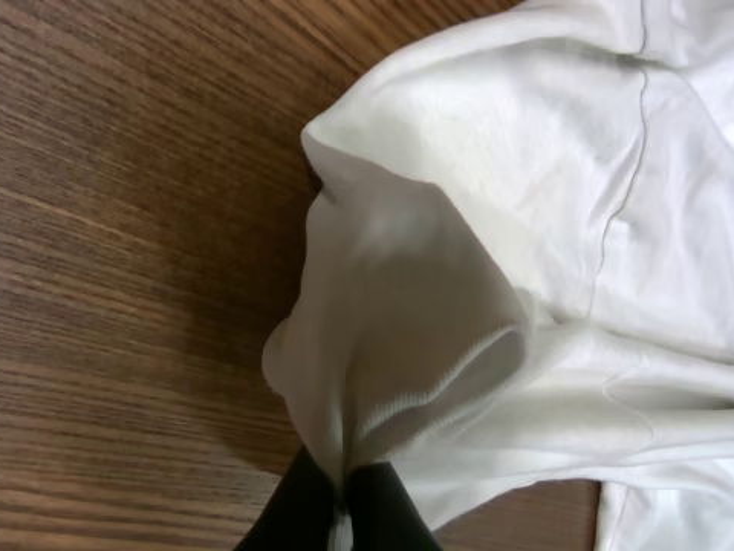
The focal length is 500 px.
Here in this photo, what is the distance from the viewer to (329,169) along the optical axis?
115 millimetres

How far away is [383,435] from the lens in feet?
0.298

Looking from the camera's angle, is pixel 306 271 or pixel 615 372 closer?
pixel 306 271

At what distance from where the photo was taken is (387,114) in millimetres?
119

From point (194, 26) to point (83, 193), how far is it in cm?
4.0

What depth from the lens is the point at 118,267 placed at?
0.107 metres

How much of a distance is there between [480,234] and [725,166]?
102 millimetres

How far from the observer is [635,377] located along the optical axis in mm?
197

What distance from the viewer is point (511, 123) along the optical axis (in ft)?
0.444

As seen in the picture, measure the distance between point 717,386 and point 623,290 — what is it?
0.288 ft

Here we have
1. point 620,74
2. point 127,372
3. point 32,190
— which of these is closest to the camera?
point 32,190

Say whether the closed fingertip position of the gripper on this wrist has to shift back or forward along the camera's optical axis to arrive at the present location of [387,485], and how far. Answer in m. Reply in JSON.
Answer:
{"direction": "back", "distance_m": 0.025}

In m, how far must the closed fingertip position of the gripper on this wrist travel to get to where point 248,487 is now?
0.064

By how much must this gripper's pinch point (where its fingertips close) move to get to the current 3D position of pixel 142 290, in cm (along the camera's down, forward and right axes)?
(-3.1, 1.6, -4.6)

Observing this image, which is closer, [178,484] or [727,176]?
[178,484]

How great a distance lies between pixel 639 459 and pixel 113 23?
0.779 feet

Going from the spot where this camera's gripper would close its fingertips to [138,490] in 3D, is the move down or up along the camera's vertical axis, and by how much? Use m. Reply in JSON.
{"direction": "down", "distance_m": 0.023}

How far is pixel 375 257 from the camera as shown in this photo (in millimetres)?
113

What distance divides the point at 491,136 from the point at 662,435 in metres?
0.157

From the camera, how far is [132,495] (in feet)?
0.419

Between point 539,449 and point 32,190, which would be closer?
point 32,190

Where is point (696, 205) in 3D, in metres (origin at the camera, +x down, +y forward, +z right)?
(-0.025, 0.182, 0.118)

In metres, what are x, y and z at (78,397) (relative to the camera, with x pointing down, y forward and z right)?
(0.028, 0.113, -0.067)

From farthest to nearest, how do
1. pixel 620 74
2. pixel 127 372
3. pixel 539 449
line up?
pixel 539 449 > pixel 620 74 > pixel 127 372

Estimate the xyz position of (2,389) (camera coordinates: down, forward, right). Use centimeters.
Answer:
(2.5, 10.4, -8.0)

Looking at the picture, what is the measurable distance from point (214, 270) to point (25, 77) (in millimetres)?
53

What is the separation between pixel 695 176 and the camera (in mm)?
174
